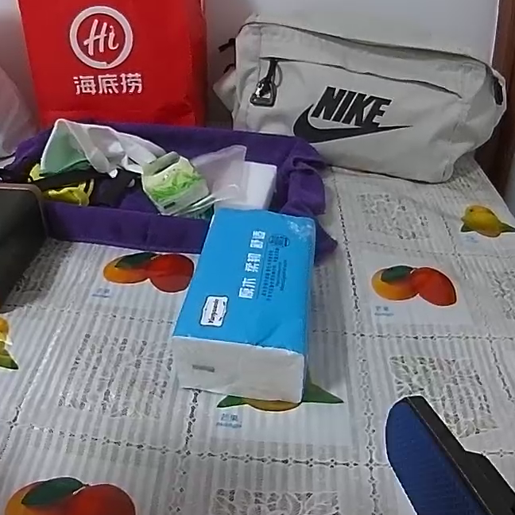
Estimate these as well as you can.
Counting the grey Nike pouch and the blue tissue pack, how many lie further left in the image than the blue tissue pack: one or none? none
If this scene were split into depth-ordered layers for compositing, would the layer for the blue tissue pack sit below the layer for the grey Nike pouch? no
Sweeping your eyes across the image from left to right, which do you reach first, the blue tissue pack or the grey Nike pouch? the blue tissue pack
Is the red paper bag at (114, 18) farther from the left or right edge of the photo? right
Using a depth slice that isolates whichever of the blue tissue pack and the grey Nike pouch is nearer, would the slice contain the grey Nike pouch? no
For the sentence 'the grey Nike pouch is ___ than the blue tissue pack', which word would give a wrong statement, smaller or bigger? smaller
